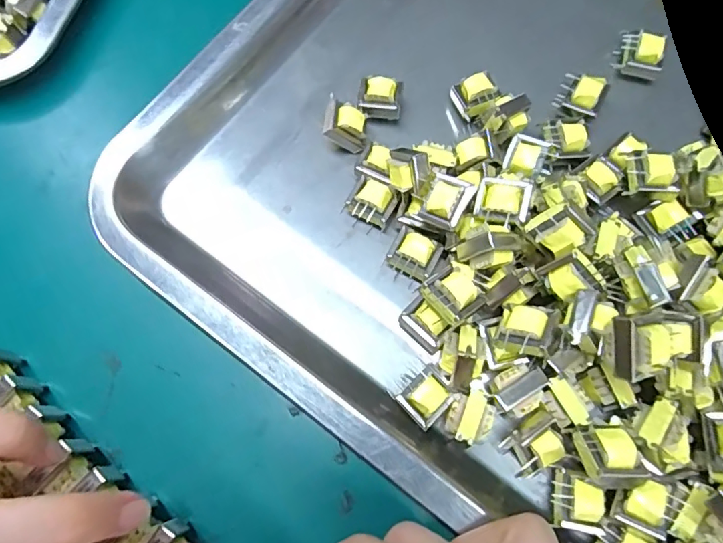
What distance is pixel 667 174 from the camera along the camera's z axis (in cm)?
20.0

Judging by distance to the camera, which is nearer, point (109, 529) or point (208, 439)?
point (109, 529)

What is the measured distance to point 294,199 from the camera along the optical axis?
9.13 inches

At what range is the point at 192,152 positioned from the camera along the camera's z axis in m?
0.24

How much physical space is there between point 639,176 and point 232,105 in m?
0.18

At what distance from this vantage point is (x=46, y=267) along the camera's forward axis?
229mm

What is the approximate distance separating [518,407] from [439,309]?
0.150 feet

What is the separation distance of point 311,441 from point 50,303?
131mm

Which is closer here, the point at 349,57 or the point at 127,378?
the point at 127,378

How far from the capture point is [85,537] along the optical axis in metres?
0.14

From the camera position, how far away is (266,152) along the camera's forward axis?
24.1cm

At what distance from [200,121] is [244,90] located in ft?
0.09

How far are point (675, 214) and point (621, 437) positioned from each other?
0.10 meters

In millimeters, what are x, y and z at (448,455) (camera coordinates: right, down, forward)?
(34, 71, 196)

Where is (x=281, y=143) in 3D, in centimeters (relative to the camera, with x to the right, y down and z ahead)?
(-3.8, -6.1, 24.2)

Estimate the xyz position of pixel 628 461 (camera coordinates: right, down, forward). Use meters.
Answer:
(0.085, 0.061, 0.162)

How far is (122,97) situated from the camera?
0.863 ft

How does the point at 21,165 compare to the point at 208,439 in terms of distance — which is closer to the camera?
the point at 208,439

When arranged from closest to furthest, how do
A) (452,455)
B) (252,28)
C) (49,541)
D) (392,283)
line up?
(49,541) → (452,455) → (392,283) → (252,28)

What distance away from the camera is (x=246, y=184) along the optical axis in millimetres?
236

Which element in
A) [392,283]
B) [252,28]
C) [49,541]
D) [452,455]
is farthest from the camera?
[252,28]

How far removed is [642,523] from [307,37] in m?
0.25

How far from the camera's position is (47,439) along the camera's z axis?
6.31 inches
